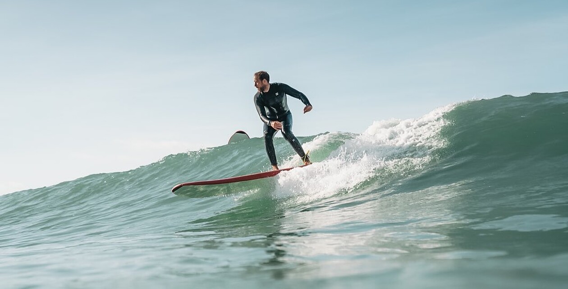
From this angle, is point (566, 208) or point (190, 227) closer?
point (566, 208)

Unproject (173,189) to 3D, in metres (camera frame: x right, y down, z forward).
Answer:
(-1.93, 0.80, 8.09)

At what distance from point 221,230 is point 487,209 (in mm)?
3020

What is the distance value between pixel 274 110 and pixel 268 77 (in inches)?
26.2

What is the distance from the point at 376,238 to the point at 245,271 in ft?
3.93

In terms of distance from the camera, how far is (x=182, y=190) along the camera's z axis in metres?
8.19

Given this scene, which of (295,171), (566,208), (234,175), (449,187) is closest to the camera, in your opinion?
(566,208)

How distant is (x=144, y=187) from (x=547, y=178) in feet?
38.9

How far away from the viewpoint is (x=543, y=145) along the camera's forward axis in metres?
7.49

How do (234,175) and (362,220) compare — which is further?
(234,175)

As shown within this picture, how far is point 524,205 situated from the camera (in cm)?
443

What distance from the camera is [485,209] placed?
4410 mm

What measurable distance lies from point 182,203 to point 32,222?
15.6 ft

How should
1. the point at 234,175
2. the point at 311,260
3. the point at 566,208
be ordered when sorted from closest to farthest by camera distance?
the point at 311,260, the point at 566,208, the point at 234,175

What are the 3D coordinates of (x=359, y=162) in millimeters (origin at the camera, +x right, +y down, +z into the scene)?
(1390, 326, 8430)

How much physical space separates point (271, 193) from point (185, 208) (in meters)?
2.05

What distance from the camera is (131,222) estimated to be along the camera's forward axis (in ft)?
29.2

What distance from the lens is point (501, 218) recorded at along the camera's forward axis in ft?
12.9

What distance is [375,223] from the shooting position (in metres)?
4.49

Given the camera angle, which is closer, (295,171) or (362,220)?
(362,220)

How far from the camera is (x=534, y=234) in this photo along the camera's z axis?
324 cm

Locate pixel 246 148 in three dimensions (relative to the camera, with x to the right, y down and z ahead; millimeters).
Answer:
(-1353, 138, 16562)

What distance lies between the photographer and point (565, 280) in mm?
2162
